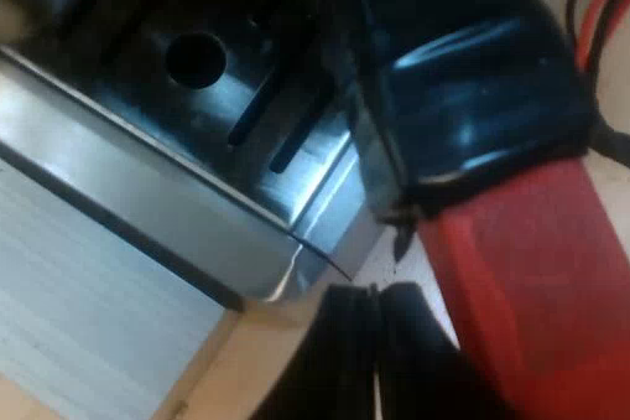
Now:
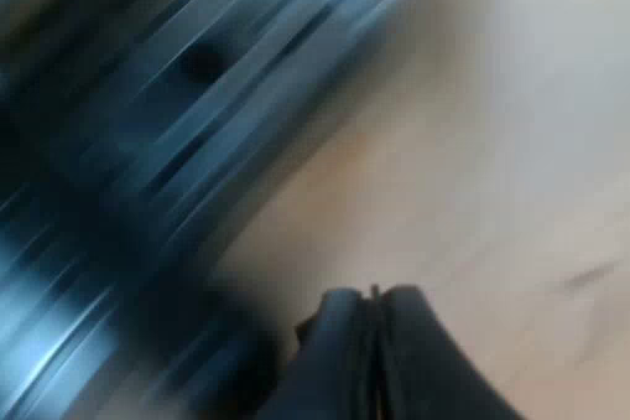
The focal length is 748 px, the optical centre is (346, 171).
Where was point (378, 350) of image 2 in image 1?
on the gripper
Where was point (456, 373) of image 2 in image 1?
on the gripper
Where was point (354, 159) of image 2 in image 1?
out of view
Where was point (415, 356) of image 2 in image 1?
on the gripper
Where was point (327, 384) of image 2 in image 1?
on the gripper
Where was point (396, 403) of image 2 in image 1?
on the gripper
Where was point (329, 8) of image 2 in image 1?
out of view
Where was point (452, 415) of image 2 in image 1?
on the gripper
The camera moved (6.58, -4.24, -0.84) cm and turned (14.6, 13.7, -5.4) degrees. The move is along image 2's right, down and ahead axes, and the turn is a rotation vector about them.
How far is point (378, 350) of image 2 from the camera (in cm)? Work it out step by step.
Match in image 1: it moves with the camera, so can't triangulate
Depth by eye ≈ 10.2 cm
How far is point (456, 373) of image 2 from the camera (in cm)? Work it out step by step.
Match in image 1: it moves with the camera, so can't triangulate
Depth by eye ≈ 8.8 cm
